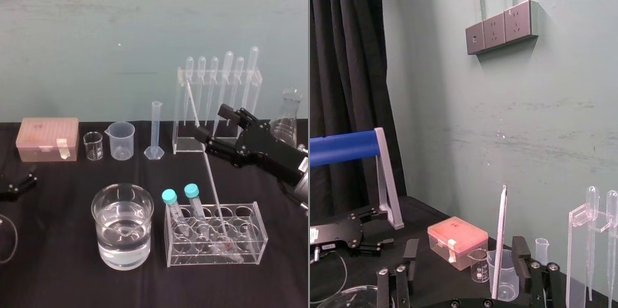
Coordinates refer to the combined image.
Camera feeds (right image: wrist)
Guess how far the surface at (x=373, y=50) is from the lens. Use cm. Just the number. 95.9
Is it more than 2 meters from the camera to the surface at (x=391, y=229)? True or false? False.
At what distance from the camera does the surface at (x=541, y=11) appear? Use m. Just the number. 0.692
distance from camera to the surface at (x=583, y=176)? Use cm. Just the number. 69.1
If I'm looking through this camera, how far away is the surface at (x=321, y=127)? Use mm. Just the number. 1112
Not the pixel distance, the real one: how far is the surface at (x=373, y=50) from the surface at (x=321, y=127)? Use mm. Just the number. 436
